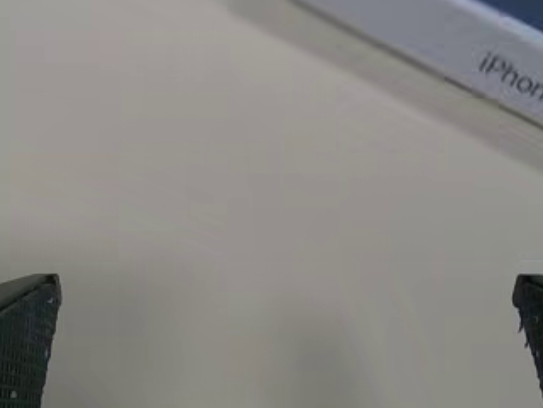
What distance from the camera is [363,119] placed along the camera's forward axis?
0.681 feet

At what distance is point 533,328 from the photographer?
0.099 m

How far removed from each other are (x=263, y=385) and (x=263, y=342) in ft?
0.034

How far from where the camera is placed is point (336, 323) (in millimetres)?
157

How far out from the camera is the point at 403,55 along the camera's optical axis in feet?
0.762

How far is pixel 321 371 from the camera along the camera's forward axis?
0.147m

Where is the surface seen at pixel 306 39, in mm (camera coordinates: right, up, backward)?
(11, 54, -224)

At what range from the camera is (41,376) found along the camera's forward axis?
0.091m

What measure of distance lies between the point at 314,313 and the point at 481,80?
0.113 metres

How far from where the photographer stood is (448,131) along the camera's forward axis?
0.702ft

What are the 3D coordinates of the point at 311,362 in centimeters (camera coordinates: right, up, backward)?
(0.9, -3.6, -14.9)

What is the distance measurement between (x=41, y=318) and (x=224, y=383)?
0.056m

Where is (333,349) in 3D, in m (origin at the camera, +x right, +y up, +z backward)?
(0.014, -0.033, -0.152)

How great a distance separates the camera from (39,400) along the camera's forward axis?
0.294 ft

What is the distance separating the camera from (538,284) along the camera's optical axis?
0.321ft
